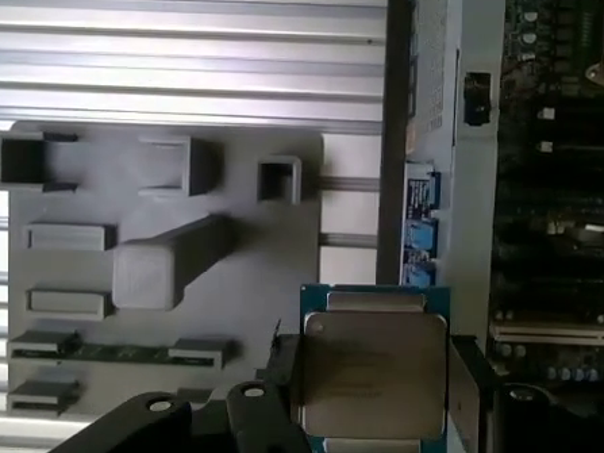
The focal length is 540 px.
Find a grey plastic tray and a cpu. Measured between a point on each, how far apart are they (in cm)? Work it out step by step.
Grey plastic tray: pixel (237, 172), depth ~ 37.0 cm
Cpu: pixel (372, 382), depth ~ 15.8 cm
Offset in the image plane ~ 10.5 cm
Depth offset = 37.0 - 15.8 = 21.2 cm
Distance = sqrt(offset in the image plane**2 + depth offset**2) = sqrt(10.5**2 + 21.2**2) = 23.7 cm
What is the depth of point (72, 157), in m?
0.371
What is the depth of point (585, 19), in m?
0.342
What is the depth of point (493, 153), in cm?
19.8
